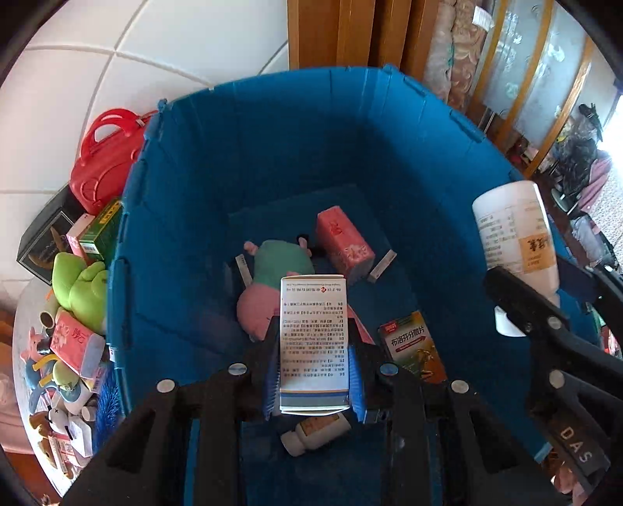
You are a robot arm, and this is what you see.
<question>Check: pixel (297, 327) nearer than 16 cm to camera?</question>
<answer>yep</answer>
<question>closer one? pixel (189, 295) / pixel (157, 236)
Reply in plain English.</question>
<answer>For pixel (189, 295) versus pixel (157, 236), closer to the camera is pixel (157, 236).</answer>
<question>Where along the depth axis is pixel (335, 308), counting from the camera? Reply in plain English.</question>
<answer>From the viewpoint of this photo, pixel (335, 308) is 11.0 cm away.</answer>
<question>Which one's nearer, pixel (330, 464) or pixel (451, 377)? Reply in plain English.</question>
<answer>Depth-wise, of pixel (330, 464) and pixel (451, 377), the nearer is pixel (330, 464).</answer>
